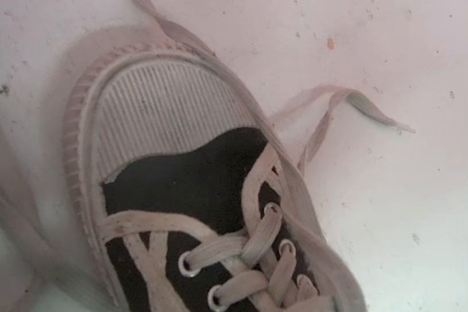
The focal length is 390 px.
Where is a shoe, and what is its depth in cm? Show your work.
Position in the image: (225, 273)
Edge pixels: (95, 254), (281, 144)
Apparent size = sqrt((281 - 95)^2 + (254 - 144)^2) = 216 px
Real size: about 8.7 cm
Depth = focal length * real size / apparent size = 390 * 8.7 / 216 = 15.7 cm
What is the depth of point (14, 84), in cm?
16.0
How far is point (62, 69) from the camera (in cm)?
17.1
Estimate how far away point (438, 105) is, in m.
0.304
